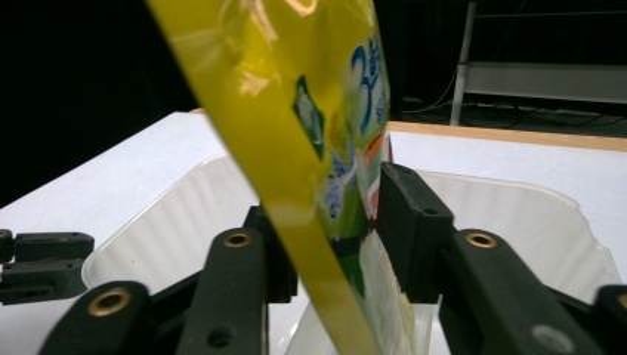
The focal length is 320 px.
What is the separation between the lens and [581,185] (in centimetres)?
30.2

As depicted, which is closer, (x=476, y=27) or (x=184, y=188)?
(x=184, y=188)

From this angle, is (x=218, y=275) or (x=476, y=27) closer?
(x=218, y=275)

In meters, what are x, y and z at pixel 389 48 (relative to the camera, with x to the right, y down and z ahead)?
(0.363, -0.610, 1.515)

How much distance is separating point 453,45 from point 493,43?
0.797 feet

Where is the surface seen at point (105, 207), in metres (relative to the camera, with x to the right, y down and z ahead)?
(-0.230, 0.034, 0.355)

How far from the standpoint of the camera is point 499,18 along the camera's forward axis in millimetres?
1427

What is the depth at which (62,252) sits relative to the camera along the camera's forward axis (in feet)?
0.639

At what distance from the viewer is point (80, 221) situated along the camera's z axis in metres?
0.341

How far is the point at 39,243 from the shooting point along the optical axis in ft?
0.629

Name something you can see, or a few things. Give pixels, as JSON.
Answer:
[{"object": "pouch", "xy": [311, 124]}]

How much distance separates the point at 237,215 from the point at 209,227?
0.023 m

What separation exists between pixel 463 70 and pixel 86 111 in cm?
151.5

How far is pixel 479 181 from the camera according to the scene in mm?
185

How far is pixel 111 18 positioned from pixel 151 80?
238mm

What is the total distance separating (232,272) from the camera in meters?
0.061

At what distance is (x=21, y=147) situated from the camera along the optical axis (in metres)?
0.913

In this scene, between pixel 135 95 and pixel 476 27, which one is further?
pixel 476 27
